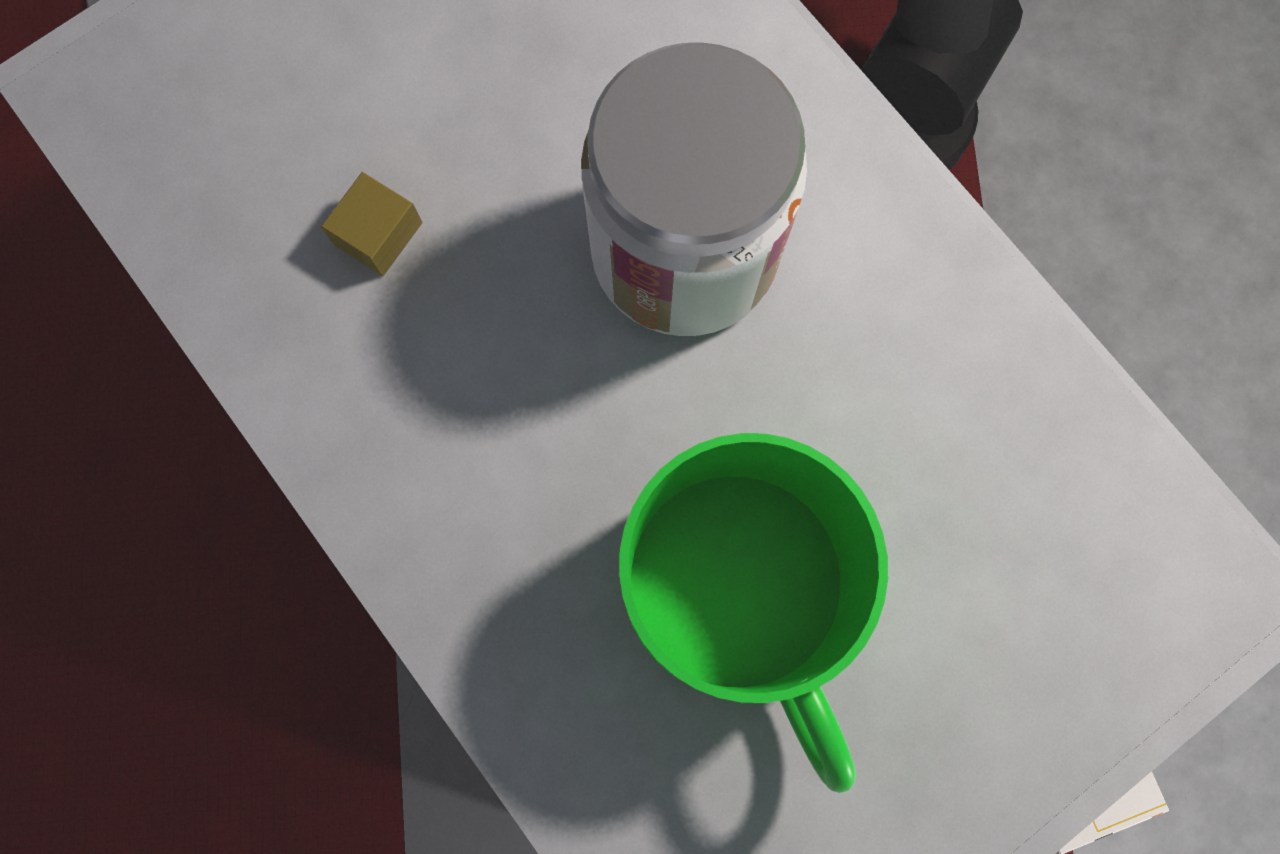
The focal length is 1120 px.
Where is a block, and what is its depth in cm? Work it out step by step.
Location: (372, 223)
Endpoints: (340, 200), (404, 247)
Apparent size = sqrt((404 - 340)**2 + (247 - 200)**2) = 79 px
Physical size ~ 3.0 cm
Depth = focal length * physical size / apparent size = 1120 * 3.0 / 79 = 42.5 cm
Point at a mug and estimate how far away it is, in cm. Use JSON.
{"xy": [758, 579], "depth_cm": 42.9}
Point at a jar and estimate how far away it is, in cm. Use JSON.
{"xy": [691, 186], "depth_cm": 35.8}
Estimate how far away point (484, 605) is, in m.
0.431
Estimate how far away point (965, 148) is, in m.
0.956
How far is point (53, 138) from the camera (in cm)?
47.0
